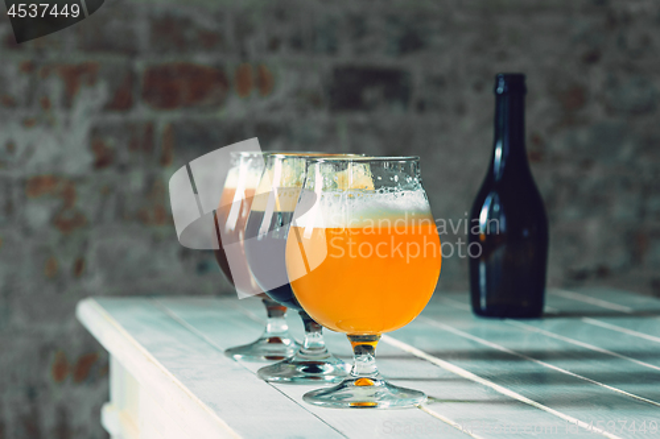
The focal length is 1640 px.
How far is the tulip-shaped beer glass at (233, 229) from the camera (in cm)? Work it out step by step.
Edges: (233, 152), (272, 362)
Actual span ≈ 14.5 cm
Apparent span = sqrt((272 - 233)^2 + (362 - 152)^2) = 214 px
Distance = focal length * actual span / apparent span = 1640 * 14.5 / 214 = 111.1 cm
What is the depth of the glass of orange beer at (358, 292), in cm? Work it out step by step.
Edges: (364, 156), (362, 408)
Actual span ≈ 14.9 cm
Apparent span = sqrt((364 - 362)^2 + (408 - 156)^2) = 252 px
Distance = focal length * actual span / apparent span = 1640 * 14.9 / 252 = 97.0 cm
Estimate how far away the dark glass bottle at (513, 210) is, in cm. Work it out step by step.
Edges: (508, 73), (508, 317)
Actual span ≈ 19.8 cm
Apparent span = 317 - 73 = 244 px
Distance = focal length * actual span / apparent span = 1640 * 19.8 / 244 = 133.1 cm
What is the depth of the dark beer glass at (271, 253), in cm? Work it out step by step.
Edges: (283, 152), (304, 383)
Actual span ≈ 15.0 cm
Apparent span = sqrt((304 - 283)^2 + (383 - 152)^2) = 232 px
Distance = focal length * actual span / apparent span = 1640 * 15.0 / 232 = 106.0 cm
